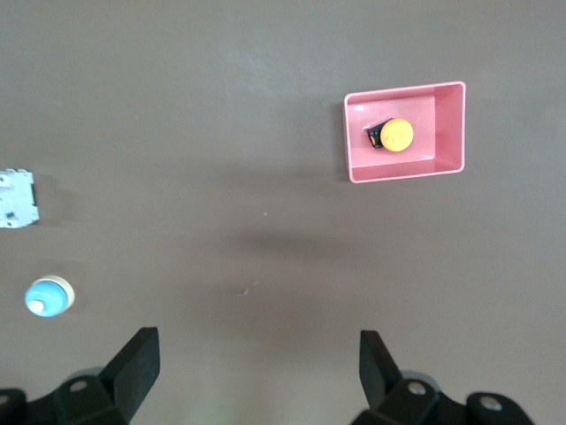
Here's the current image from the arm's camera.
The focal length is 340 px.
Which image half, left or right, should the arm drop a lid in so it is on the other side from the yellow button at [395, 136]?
left
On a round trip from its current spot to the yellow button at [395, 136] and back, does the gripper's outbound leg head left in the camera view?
no
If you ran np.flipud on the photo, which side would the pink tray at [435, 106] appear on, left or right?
right
